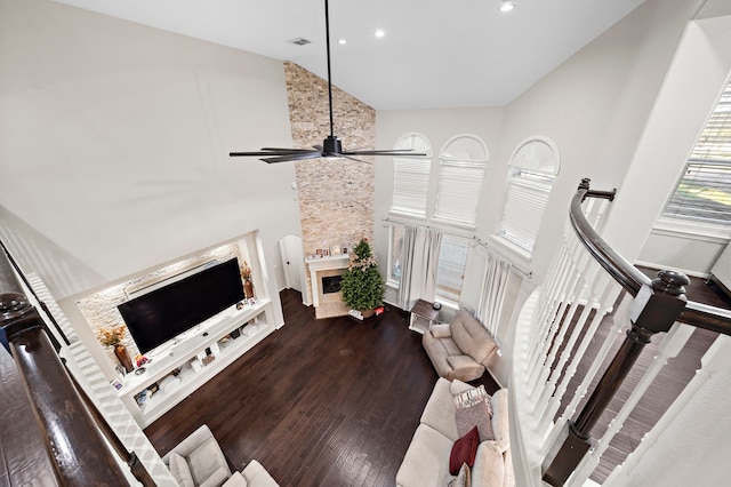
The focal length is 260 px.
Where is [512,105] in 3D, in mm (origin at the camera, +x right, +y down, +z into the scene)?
(2254, -2113, 3977)

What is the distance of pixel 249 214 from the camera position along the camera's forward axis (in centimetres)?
441

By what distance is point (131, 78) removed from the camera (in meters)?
2.84

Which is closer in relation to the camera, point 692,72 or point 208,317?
point 692,72

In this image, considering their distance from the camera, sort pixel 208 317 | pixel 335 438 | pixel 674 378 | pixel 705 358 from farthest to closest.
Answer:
pixel 208 317, pixel 335 438, pixel 674 378, pixel 705 358

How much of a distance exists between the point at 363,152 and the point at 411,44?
1.88 m

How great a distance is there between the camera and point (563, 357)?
1.24 metres

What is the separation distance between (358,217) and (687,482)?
5428 millimetres

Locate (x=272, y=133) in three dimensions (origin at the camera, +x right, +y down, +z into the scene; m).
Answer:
(-1.57, -1.86, 4.38)

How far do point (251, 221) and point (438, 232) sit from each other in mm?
3558

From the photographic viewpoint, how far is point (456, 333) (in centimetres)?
490

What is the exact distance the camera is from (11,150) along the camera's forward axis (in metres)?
2.28

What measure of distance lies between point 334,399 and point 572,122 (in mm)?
5046

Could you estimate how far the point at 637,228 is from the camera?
88.4 inches

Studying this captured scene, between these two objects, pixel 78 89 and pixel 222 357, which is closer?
pixel 78 89

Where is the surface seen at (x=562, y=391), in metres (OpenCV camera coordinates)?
(0.90, 0.67, 1.18)

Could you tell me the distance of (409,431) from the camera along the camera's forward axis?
3.80m

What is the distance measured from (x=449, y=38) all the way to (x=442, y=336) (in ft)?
15.4

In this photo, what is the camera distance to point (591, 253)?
3.71 feet

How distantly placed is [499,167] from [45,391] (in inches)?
195

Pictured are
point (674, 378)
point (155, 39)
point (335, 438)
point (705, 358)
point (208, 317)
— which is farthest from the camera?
point (208, 317)

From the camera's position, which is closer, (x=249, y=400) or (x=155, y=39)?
(x=155, y=39)

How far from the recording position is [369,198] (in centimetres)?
589
